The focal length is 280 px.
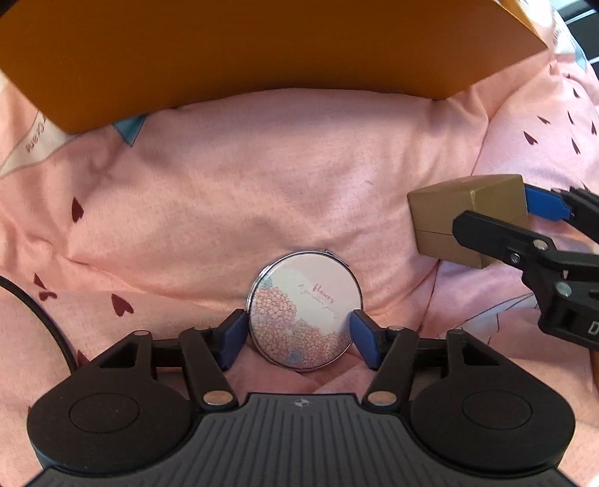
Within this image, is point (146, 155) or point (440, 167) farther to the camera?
point (440, 167)

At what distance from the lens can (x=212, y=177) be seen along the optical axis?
14.1 centimetres

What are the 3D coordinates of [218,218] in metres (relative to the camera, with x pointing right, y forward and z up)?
(-0.043, 0.140, 0.017)

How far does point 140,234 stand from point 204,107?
8.0 centimetres

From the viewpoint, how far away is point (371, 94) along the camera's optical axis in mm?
167

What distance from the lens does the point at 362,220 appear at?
16.1 centimetres

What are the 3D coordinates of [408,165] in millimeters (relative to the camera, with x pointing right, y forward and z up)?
(69, 164, 54)

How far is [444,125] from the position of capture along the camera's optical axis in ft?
0.60

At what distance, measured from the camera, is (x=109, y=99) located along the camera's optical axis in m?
0.10

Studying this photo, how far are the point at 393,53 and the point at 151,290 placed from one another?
0.19 metres

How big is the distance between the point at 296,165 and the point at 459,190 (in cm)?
8.9

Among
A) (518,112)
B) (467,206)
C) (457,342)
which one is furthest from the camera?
(518,112)

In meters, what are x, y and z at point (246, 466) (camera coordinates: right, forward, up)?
(-0.010, 0.040, -0.041)

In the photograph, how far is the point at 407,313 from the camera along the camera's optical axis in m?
0.18

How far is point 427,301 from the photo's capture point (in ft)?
0.61

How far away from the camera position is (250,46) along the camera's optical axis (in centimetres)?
10.2

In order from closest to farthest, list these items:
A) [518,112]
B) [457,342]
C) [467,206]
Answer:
[457,342]
[467,206]
[518,112]

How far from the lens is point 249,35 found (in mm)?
94

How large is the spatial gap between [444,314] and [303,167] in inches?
5.35

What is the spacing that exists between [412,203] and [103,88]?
0.18 metres

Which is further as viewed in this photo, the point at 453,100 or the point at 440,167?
the point at 453,100

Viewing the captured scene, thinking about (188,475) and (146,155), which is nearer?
(188,475)

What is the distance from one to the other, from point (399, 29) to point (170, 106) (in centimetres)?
13.2
